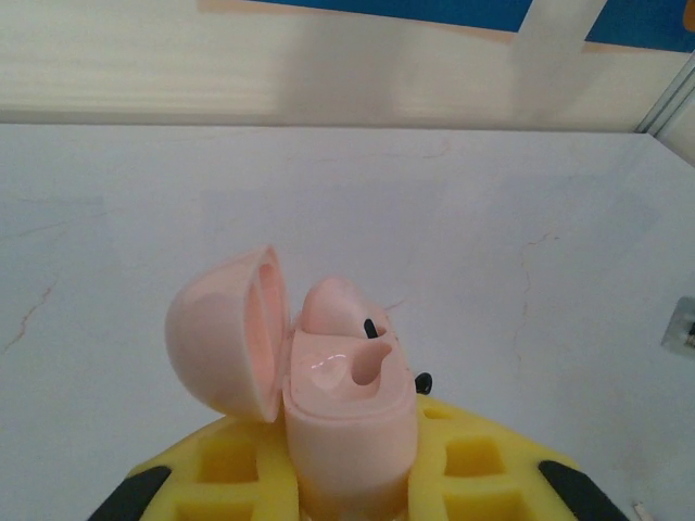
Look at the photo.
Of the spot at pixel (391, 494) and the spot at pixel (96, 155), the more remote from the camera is the spot at pixel (96, 155).
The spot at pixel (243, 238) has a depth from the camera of 38 cm.
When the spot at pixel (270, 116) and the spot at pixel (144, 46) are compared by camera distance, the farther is the spot at pixel (270, 116).
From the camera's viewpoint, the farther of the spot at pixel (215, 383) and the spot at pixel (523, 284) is the spot at pixel (523, 284).
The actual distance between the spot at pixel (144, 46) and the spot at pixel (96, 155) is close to 13 cm.
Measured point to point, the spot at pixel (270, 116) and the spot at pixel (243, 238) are 23 cm apart.
